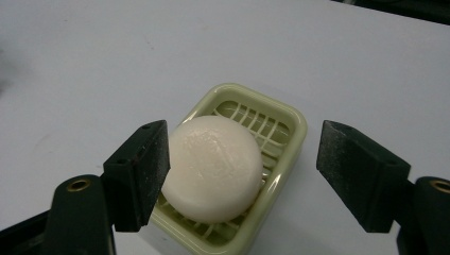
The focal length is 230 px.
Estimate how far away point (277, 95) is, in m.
0.226
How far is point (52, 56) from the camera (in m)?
0.287
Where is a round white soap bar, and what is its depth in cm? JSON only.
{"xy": [212, 168], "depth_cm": 13.2}
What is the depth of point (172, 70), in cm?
25.8
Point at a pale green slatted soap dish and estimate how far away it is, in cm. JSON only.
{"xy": [289, 132], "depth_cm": 17.9}
